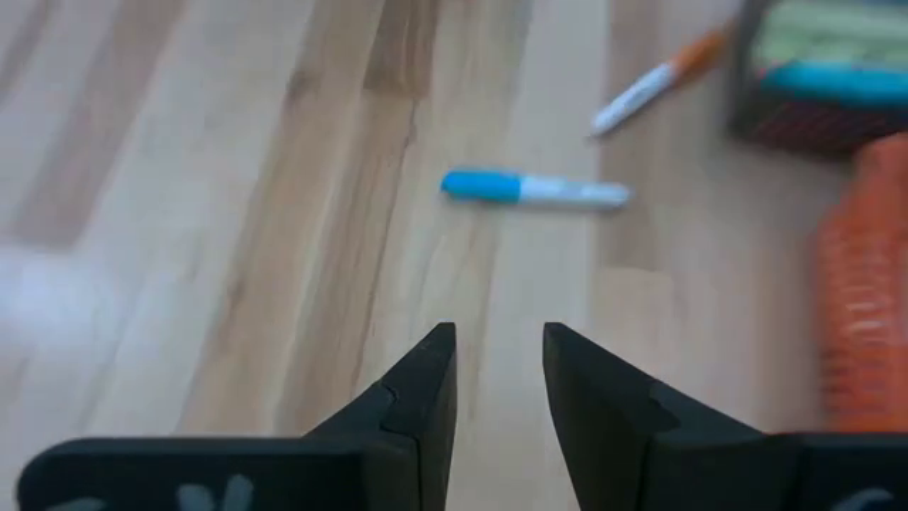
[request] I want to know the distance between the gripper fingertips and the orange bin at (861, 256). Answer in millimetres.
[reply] 152 millimetres
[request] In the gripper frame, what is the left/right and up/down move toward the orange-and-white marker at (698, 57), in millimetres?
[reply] right: 114 millimetres; up: 69 millimetres
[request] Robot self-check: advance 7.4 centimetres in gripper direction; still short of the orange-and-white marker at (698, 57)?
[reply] yes
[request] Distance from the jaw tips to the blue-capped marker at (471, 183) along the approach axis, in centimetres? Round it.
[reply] 12 centimetres
